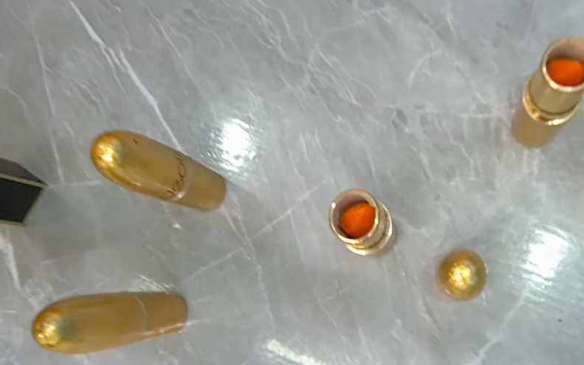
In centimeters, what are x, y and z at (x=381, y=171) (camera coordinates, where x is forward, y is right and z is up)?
(21.4, 4.0, 0.4)

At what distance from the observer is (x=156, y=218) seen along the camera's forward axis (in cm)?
24.2

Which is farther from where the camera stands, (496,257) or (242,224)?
(242,224)

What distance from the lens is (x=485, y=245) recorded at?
195mm

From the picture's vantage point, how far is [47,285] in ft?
0.827

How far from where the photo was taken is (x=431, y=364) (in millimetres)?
193

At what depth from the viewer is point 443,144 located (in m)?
0.208

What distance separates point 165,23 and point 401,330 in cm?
17.7

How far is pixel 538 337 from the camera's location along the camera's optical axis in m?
0.183

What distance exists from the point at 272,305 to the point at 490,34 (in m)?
0.145

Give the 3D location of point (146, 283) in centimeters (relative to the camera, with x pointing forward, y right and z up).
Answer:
(23.7, -6.6, -4.5)

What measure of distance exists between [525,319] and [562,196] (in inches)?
1.93

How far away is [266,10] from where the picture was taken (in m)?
0.244

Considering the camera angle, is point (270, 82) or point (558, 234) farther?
point (270, 82)

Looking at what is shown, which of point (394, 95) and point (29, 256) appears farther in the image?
point (29, 256)

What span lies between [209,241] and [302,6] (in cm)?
11.0

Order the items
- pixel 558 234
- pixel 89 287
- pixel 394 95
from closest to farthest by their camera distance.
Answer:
pixel 558 234 < pixel 394 95 < pixel 89 287

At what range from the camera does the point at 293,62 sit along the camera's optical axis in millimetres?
236

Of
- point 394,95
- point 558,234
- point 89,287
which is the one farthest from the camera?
point 89,287

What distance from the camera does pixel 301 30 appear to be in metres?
0.237

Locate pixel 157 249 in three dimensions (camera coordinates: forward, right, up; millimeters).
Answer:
(239, -61, -30)

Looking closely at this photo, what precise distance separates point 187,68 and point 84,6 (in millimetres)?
67

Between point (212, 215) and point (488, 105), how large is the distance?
131 millimetres
